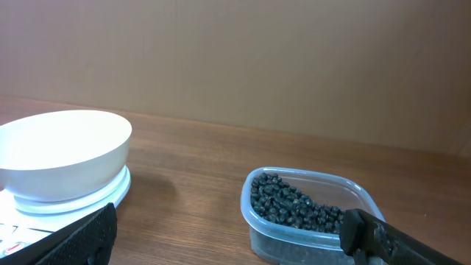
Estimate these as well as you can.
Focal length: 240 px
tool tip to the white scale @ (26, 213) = 315 mm
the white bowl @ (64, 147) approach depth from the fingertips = 251 mm
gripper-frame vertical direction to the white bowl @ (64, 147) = down
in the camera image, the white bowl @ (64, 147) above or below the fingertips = above
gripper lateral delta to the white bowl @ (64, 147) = 264 mm left
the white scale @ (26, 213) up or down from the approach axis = down
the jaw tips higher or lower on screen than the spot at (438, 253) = higher
